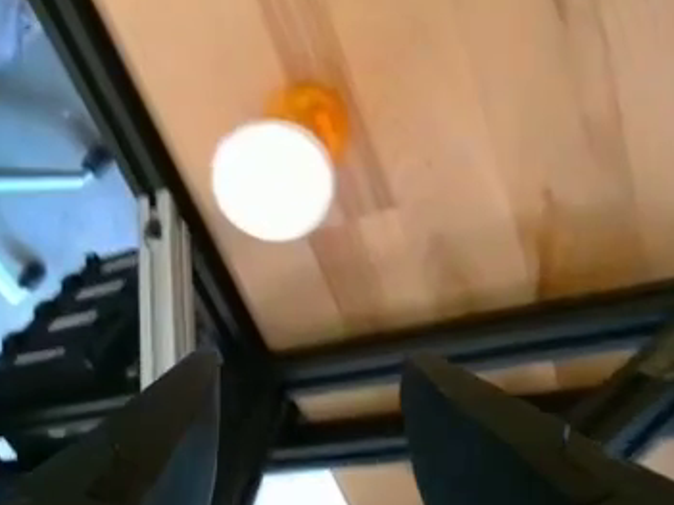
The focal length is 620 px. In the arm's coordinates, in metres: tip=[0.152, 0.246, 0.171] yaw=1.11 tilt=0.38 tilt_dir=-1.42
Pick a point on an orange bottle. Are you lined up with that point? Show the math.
Orange bottle: pixel (273, 173)
Where the gripper would land: (422, 88)
Gap right in the image ≈ -0.043 m
Gap up in the image ≈ -0.016 m
Image right, in the arm's axes = (cos(yaw), sin(yaw)) = (cos(1.11), sin(1.11)) = (0.445, 0.896)
Image up, in the arm's axes = (-sin(yaw), cos(yaw)) = (-0.896, 0.445)
Move = gap right × image right + gap up × image up = -0.043 × (0.445, 0.896) + (-0.016) × (-0.896, 0.445) = (-0.005, -0.046) m
New position = tip + move = (0.152, 0.246) + (-0.005, -0.046) = (0.147, 0.200) m
Length of the move = √((-0.005)² + (-0.046)²) = 0.046 m
Lined up (within 0.02 m)? 0.046 ≥ 0.02, so no
